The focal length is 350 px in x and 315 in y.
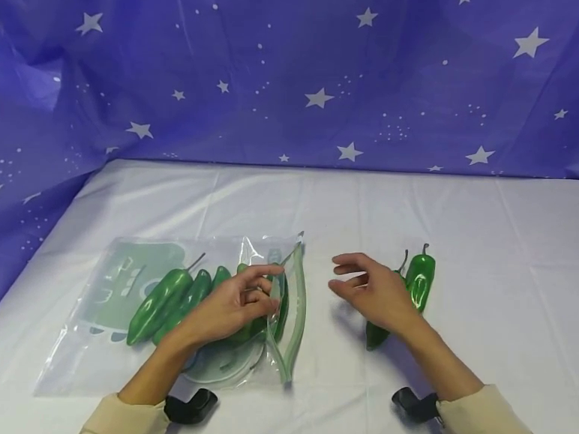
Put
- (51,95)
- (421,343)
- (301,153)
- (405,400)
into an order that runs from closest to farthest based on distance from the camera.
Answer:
(421,343) < (405,400) < (51,95) < (301,153)

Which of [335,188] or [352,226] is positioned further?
[335,188]

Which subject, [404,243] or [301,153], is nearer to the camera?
[404,243]

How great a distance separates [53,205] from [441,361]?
0.662 metres

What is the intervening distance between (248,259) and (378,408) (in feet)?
0.978

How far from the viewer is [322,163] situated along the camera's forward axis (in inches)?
27.28

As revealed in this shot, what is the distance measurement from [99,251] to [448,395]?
554 mm

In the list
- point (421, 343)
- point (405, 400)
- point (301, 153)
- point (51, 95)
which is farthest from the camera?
point (301, 153)

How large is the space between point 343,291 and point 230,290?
0.133m

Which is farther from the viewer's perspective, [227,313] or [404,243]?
[404,243]

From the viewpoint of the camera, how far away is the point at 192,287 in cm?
52.3

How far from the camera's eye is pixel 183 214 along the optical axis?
0.656m

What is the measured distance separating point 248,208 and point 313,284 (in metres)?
0.208

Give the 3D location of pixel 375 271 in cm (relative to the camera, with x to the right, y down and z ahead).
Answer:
(10.2, 7.2, 40.3)

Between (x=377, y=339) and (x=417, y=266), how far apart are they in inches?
5.56

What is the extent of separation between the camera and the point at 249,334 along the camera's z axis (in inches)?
18.48

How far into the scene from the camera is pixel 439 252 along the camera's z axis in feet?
1.828

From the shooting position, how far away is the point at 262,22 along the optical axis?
0.472 meters

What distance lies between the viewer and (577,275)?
50.7 cm

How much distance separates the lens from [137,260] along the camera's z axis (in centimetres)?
59.0

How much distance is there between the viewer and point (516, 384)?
0.404m

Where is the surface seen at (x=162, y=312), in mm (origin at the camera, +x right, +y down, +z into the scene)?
(-170, 146, 506)

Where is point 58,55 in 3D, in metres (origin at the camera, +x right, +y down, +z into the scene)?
(-0.320, -0.251, 0.562)
